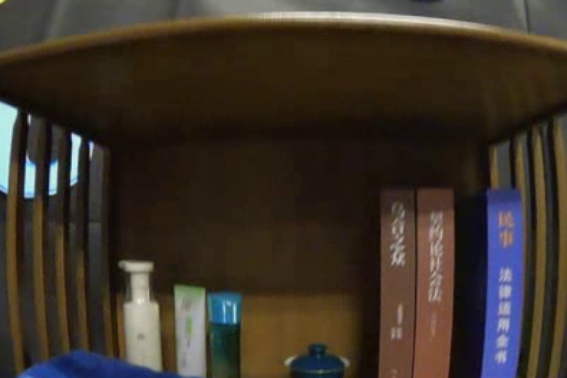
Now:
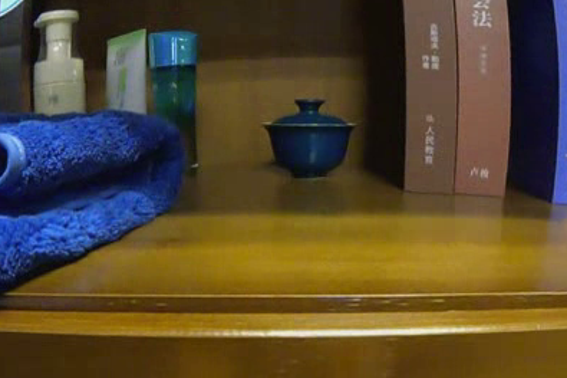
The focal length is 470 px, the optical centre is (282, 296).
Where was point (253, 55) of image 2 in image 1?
[279, 293]
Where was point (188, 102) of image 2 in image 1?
[235, 348]
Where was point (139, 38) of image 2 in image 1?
[200, 294]
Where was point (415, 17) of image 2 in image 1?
[388, 297]
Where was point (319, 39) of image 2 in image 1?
[327, 281]
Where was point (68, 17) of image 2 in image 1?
[147, 269]
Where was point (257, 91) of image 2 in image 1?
[282, 320]
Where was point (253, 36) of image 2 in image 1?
[279, 278]
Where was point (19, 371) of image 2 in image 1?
out of view
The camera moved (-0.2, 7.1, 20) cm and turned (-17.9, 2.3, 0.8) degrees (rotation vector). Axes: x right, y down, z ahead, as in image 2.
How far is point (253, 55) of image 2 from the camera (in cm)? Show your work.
Same point in image 1: (279, 293)
Lens distortion: too large to triangulate
Depth ≈ 40.6 cm
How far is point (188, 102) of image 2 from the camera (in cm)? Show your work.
Same point in image 1: (235, 348)
Lens distortion: too large to triangulate
Depth ≈ 33.7 cm
